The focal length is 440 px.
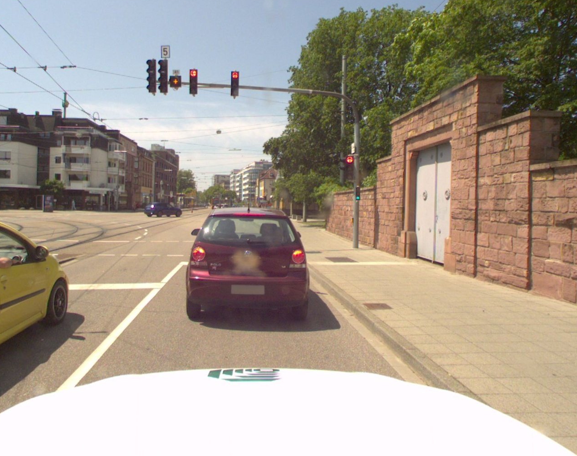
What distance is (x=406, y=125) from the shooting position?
40.8 feet

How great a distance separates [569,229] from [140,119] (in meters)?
18.5

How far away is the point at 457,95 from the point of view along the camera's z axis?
31.3 feet

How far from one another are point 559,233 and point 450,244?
10.4ft

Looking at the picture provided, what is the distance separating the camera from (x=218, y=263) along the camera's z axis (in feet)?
18.0

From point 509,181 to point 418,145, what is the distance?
4.19 m

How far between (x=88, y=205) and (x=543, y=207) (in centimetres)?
7116

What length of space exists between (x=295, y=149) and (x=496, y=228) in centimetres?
1941

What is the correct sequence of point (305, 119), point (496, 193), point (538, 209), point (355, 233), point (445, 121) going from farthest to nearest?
point (305, 119) > point (355, 233) > point (445, 121) > point (496, 193) > point (538, 209)

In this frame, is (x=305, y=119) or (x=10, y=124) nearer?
(x=305, y=119)

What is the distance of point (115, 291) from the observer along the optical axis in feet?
23.6

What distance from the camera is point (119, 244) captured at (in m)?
15.4

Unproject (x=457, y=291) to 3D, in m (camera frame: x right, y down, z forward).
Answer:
(2.60, 0.98, 7.40)

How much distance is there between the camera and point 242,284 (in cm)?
544

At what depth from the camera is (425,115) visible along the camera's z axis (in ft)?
36.8

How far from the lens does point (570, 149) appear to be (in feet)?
49.0

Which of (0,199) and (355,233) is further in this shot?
(0,199)

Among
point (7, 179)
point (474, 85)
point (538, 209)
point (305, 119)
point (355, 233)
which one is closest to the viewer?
point (538, 209)

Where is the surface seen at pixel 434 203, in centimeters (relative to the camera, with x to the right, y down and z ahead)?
(352, -64, 1139)

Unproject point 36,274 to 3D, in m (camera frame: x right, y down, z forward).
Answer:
(-2.83, 0.52, 4.65)

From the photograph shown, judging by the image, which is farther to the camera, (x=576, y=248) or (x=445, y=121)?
(x=445, y=121)

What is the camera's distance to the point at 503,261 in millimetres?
8075

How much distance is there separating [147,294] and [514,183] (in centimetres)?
632
